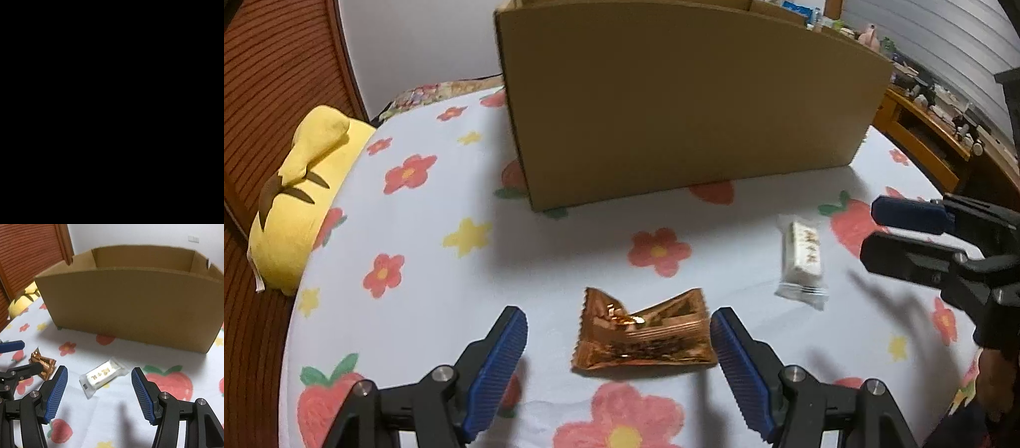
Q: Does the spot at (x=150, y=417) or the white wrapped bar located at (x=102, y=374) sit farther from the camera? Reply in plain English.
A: Between the spot at (x=150, y=417) and the white wrapped bar located at (x=102, y=374), the one lying at greater depth is the white wrapped bar located at (x=102, y=374).
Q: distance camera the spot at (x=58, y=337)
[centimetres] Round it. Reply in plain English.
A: From the viewpoint of this photo, the spot at (x=58, y=337) is 25 cm away.
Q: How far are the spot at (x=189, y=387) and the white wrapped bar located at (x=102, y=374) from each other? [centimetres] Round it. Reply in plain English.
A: The vector from the spot at (x=189, y=387) to the white wrapped bar located at (x=102, y=374) has a length of 12 cm.
